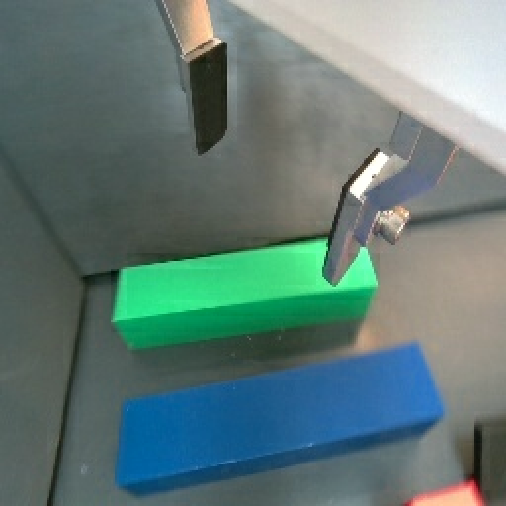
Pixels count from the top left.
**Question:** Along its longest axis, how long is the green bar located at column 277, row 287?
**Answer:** ~19.8 cm.

